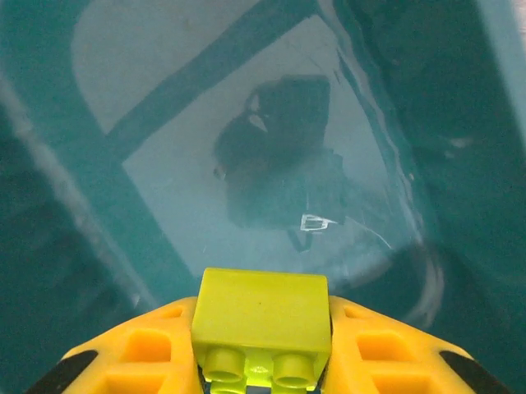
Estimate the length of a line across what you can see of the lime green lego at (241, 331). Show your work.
True size ≈ 3.0 cm
Endpoints: (191, 331), (330, 331)
Apparent size = 330 - 191 = 139 px
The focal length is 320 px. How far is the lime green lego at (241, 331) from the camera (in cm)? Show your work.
Depth = focal length × true size / apparent size = 320 × 3.0 / 139 = 6.9 cm
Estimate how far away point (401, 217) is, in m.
0.136
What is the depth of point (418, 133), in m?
0.109
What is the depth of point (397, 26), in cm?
9.1
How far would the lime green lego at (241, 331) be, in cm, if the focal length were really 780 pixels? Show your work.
Depth = focal length × true size / apparent size = 780 × 3.0 / 139 = 16.8 cm
